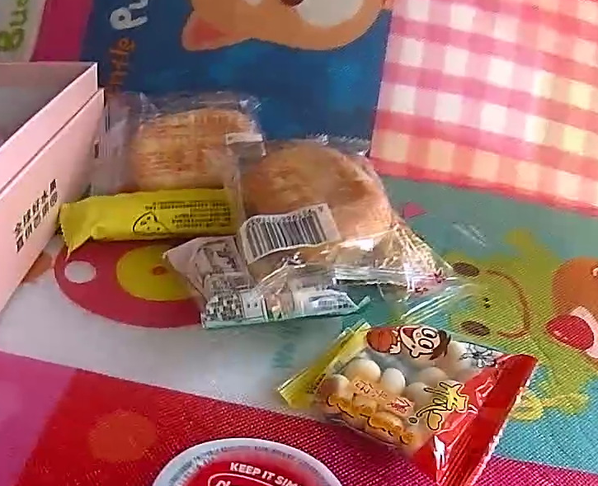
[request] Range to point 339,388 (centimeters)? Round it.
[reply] 22 centimeters
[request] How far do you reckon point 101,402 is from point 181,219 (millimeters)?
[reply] 108 millimeters
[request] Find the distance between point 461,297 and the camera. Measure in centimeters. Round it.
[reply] 30 centimeters
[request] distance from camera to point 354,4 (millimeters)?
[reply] 374 millimeters
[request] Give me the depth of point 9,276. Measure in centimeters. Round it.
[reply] 25 centimeters
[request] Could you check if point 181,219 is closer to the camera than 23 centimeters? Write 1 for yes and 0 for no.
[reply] 0
